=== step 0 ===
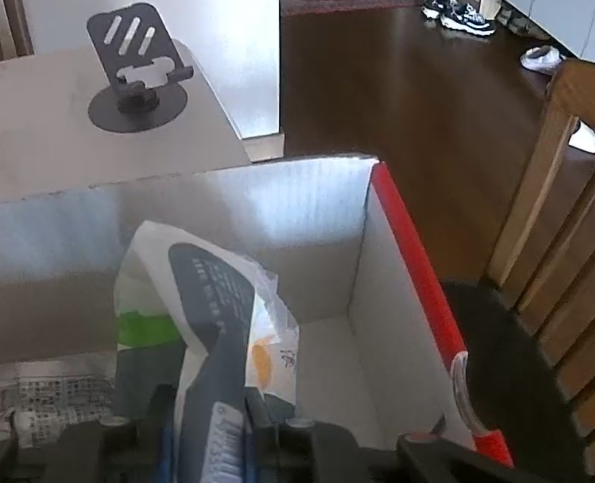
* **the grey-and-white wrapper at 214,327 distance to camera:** 0.13 m
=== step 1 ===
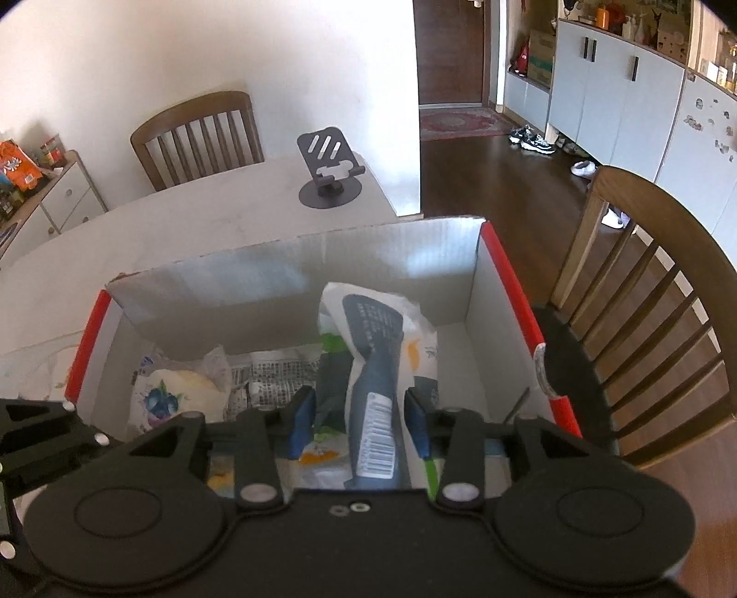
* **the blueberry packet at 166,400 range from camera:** 0.18 m
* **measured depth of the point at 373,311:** 0.14 m
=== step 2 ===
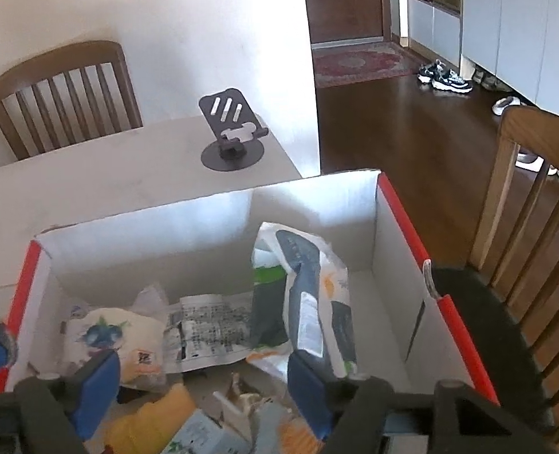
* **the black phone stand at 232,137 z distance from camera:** 0.50 m
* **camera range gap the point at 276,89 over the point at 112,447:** 1.11 m
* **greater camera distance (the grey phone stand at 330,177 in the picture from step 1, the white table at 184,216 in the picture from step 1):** the white table
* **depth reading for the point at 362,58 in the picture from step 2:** 2.69 m
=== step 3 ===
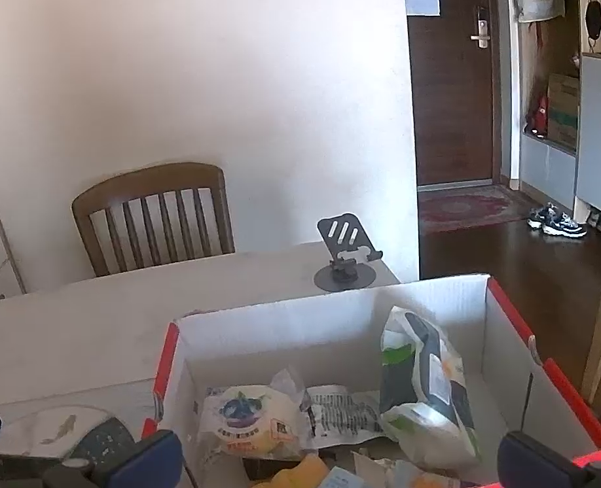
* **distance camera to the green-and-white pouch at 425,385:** 0.28 m
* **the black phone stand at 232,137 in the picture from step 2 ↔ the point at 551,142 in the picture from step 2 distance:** 0.47 m
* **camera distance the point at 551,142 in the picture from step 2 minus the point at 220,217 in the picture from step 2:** 0.22 m
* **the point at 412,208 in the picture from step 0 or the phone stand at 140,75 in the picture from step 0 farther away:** the point at 412,208 in the picture from step 0
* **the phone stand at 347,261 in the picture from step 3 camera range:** 0.60 m
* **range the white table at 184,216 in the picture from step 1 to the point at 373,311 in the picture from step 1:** 0.43 m
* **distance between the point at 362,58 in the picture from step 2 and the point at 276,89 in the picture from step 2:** 1.61 m
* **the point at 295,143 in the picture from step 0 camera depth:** 1.66 m
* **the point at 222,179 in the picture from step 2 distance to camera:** 0.51 m
